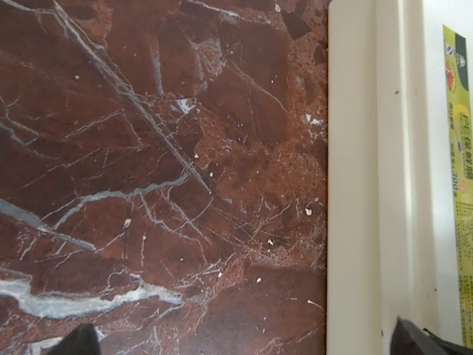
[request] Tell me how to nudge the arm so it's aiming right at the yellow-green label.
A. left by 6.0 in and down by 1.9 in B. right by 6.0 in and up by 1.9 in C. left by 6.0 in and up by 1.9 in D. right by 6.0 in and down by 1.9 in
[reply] B.
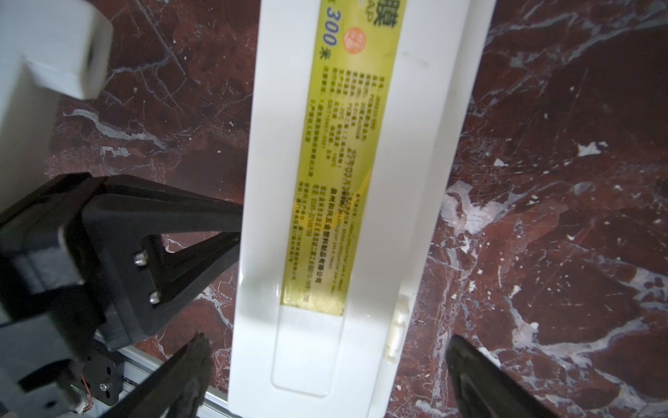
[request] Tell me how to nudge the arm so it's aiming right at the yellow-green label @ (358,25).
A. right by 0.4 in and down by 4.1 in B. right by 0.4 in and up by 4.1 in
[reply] B.
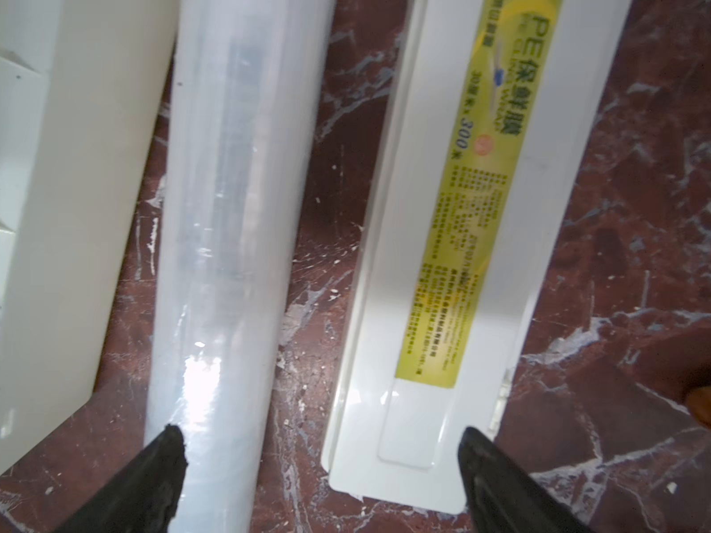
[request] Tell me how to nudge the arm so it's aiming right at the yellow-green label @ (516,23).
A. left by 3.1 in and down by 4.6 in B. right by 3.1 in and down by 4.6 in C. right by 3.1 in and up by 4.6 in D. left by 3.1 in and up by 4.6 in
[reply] C.
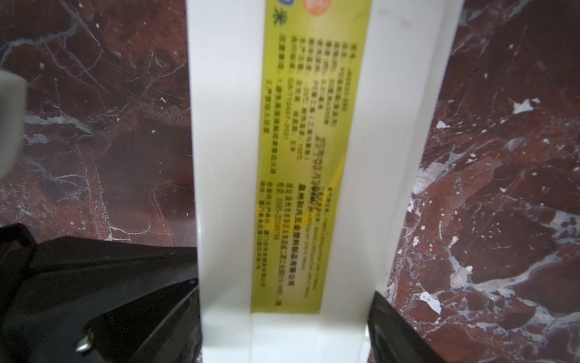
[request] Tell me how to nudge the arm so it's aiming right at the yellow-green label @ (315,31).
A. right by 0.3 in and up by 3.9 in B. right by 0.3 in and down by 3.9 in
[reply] A.
